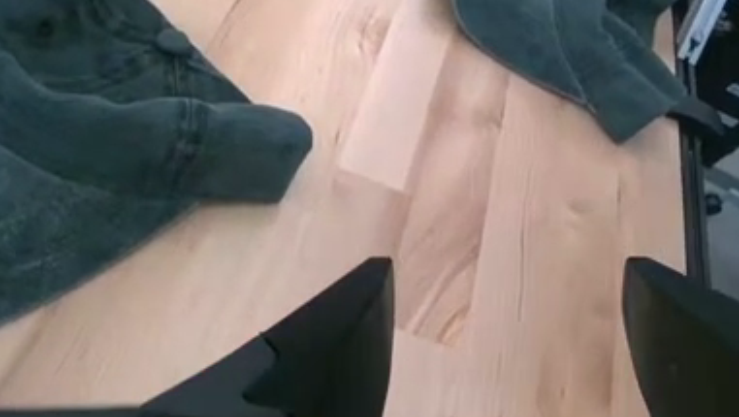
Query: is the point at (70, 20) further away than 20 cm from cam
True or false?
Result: true
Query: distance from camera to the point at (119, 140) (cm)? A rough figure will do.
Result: 27
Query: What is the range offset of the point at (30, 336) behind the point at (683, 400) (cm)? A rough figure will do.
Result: 20
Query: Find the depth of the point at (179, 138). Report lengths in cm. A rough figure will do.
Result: 28
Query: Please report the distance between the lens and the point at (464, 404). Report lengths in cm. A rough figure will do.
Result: 31
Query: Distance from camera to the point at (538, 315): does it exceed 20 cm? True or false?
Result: true
